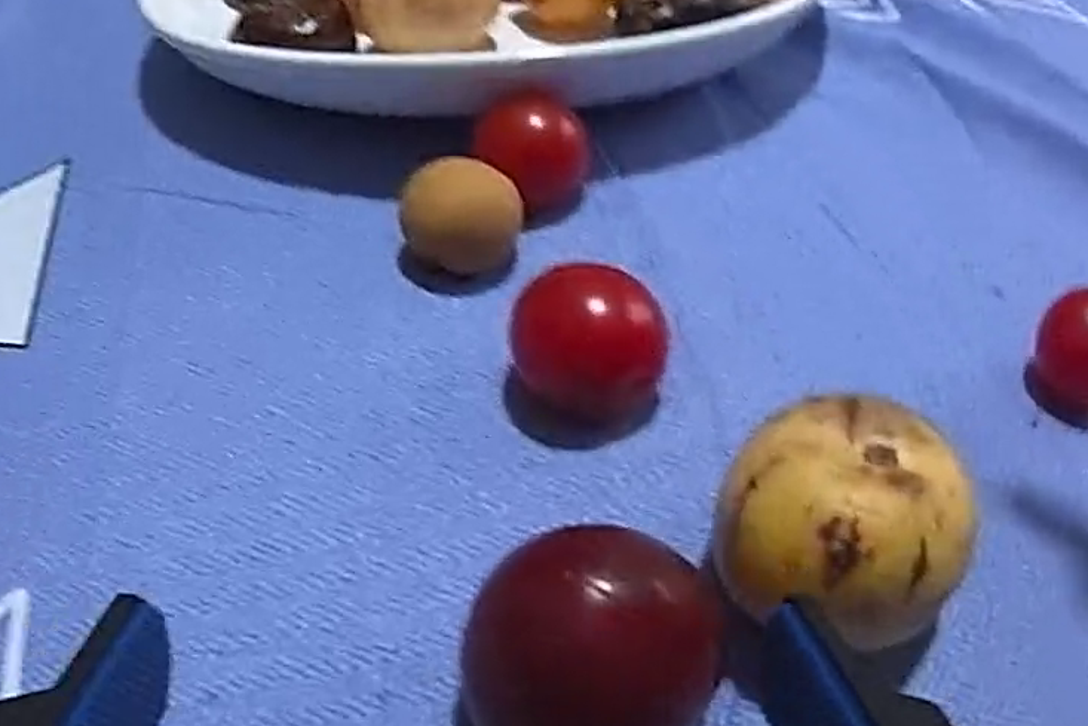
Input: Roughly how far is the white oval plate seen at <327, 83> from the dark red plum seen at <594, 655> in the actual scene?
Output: It comes to 17.7 cm.
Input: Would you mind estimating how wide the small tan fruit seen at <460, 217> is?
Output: Around 2.9 cm, I'd say.
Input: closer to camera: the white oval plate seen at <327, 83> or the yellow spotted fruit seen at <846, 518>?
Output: I'd say the yellow spotted fruit.
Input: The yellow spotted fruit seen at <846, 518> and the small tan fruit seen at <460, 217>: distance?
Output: Around 12.0 cm, point to point.
